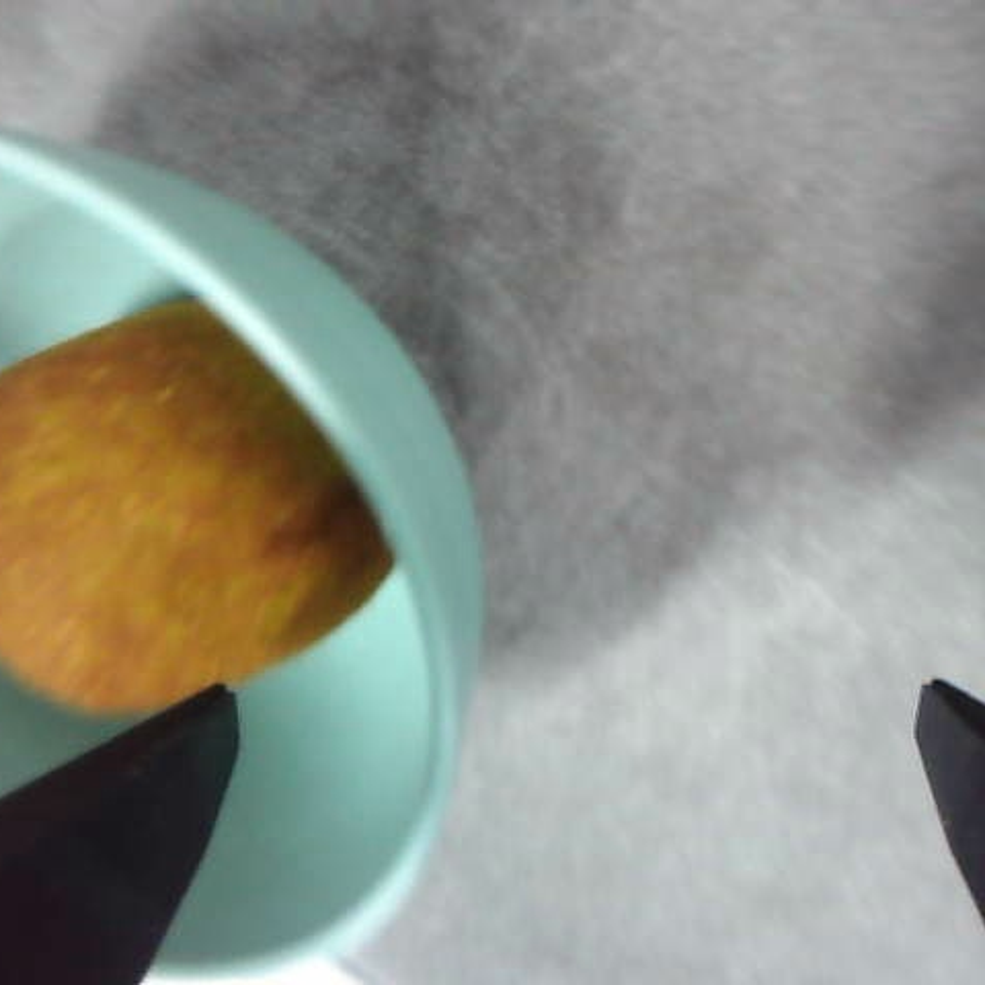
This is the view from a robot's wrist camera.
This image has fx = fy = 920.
Query: Is the pale teal bowl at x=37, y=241 to your left, gripper-wise? True or false?
Result: True
Query: Report the depth value at the pale teal bowl. Report lengths in inches. Tell me briefly.
Result: It's roughly 5.2 inches from the lens.
